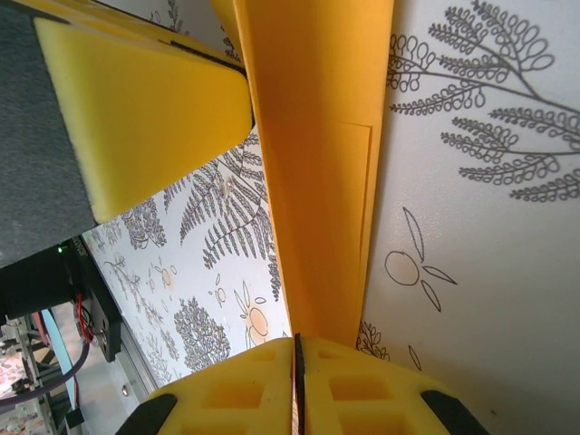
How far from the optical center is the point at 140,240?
20.7 cm

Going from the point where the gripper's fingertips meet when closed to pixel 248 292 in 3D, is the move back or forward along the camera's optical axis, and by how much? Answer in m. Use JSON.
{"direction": "forward", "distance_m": 0.036}

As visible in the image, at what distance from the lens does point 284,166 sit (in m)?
0.088

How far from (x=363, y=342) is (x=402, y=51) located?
69 millimetres

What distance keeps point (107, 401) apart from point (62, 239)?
445 mm

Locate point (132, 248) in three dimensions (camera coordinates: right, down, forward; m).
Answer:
(-0.100, 0.020, 0.221)

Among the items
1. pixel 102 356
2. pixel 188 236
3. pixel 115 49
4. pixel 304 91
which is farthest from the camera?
pixel 102 356

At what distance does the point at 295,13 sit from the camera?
76 mm

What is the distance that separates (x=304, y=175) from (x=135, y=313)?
21.5 centimetres

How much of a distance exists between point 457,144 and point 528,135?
11 millimetres

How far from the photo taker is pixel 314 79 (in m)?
0.079

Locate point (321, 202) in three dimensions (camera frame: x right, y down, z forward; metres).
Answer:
(0.007, -0.004, 0.086)

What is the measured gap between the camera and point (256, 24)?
8.0 centimetres

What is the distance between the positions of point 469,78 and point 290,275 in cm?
5.9

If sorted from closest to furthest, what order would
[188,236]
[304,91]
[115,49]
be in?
[115,49], [304,91], [188,236]

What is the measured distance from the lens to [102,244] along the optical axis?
0.277 m

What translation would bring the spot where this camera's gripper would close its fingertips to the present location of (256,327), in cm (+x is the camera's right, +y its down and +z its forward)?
(-1.5, 0.5, 3.7)

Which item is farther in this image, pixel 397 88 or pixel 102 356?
pixel 102 356

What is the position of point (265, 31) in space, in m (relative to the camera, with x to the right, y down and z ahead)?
(-0.006, -0.042, 0.080)

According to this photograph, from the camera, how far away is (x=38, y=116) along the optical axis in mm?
58

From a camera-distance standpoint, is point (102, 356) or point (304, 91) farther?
point (102, 356)

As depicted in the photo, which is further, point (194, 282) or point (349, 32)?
point (194, 282)

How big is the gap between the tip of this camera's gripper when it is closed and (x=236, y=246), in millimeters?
48

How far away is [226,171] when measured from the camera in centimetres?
12.3

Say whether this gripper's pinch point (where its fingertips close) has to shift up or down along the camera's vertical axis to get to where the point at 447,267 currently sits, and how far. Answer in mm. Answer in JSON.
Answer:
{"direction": "up", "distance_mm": 25}

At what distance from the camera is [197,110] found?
0.073 metres

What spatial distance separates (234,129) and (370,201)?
0.035m
